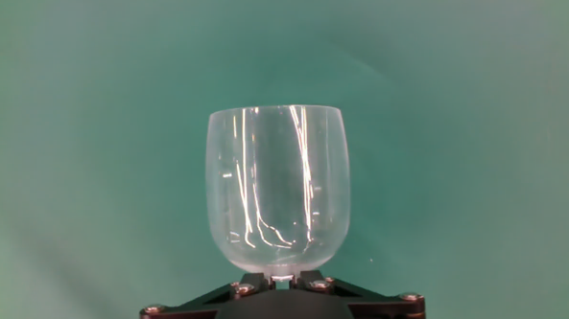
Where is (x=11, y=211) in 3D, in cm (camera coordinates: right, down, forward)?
(-20.3, 3.9, 32.4)

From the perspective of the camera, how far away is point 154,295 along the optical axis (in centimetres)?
31.2

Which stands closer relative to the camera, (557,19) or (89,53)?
(557,19)

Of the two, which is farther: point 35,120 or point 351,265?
point 35,120

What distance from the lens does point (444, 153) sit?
0.959 ft

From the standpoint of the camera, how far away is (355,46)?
0.983 ft

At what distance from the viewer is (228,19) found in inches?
12.17

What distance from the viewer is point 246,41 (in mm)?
307

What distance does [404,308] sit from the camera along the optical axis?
12.9 cm

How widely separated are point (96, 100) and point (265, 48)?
129 millimetres

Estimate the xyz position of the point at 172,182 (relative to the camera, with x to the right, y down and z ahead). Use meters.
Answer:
(-0.081, 0.017, 0.312)

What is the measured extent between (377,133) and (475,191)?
7.5 cm

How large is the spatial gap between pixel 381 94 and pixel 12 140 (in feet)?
0.890

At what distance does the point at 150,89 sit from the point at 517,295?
0.290 meters

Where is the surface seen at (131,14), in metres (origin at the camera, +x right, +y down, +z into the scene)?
(-0.110, -0.105, 0.316)

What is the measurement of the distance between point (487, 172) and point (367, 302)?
0.642 ft

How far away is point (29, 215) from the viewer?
322 mm

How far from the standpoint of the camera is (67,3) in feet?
1.055

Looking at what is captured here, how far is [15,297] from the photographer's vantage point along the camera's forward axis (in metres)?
0.323

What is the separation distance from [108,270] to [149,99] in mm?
128
